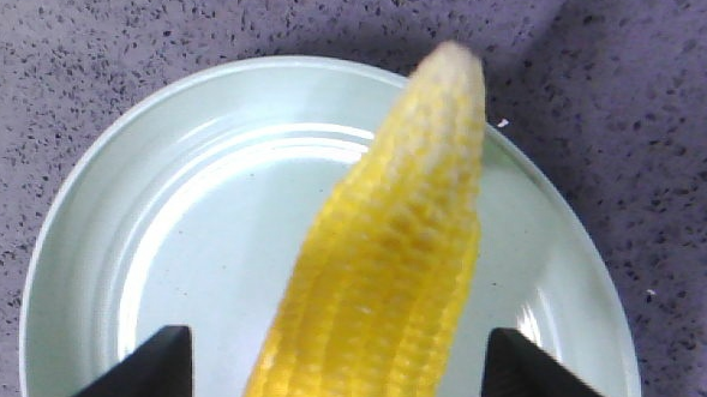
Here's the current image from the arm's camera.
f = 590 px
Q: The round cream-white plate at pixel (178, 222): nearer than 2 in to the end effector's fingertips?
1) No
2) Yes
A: 1
